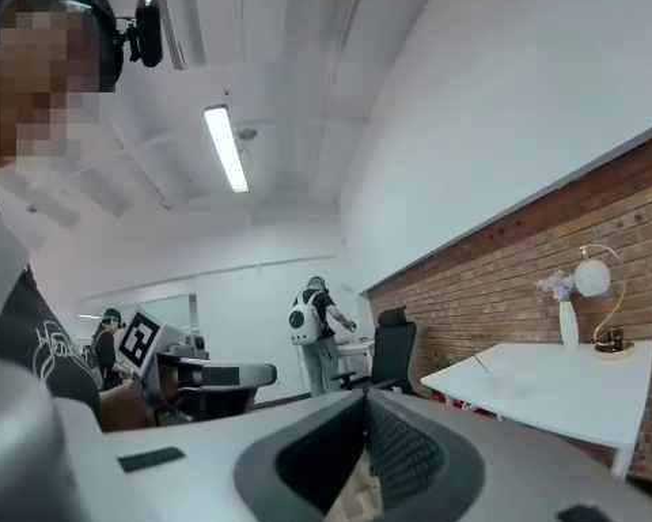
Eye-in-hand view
1. distance pixel (x=219, y=316) and pixel (x=438, y=181)
(Unit: feet)
Approximately 10.6 feet
2. Say which is more distant from the camera: pixel (x=511, y=129) or pixel (x=357, y=360).
Pixel (x=357, y=360)
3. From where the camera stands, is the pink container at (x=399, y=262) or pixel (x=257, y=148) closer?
Pink container not visible
